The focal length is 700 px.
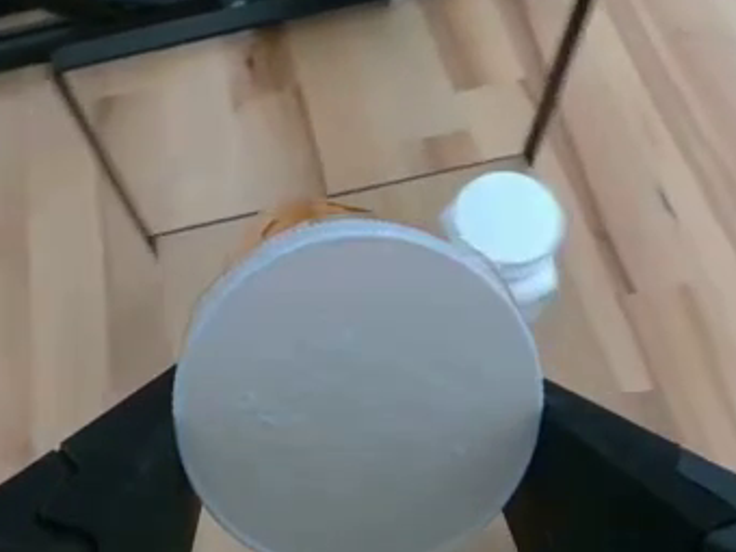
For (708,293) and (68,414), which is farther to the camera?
(708,293)

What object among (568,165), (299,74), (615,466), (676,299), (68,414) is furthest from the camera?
(299,74)

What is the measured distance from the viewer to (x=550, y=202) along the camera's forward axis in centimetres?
26.9

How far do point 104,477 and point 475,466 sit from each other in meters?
0.044

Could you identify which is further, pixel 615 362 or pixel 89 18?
pixel 89 18

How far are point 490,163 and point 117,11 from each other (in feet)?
0.875

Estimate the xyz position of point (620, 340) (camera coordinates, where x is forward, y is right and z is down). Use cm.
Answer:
(38.1, 12.8, 3.3)

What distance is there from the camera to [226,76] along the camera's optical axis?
459 millimetres

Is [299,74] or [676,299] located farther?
[299,74]

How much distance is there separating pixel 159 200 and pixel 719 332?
31.7 centimetres

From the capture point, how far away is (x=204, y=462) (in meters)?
0.083

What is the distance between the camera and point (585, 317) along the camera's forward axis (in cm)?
33.9

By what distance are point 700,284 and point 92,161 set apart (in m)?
0.360

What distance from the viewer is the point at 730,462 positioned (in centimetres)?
35.6

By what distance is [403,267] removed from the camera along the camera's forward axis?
0.274 feet

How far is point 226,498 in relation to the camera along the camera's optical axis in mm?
84

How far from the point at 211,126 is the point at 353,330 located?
386 millimetres

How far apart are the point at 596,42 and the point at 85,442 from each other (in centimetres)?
46.2

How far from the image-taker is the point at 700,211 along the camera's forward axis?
1.357 feet

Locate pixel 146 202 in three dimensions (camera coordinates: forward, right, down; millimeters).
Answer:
(417, -135, -45)

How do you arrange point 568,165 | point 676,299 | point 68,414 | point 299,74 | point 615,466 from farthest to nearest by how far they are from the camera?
point 299,74, point 568,165, point 676,299, point 68,414, point 615,466

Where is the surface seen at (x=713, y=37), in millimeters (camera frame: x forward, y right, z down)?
(467, 215, -150)

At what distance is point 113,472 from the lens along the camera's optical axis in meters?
0.067
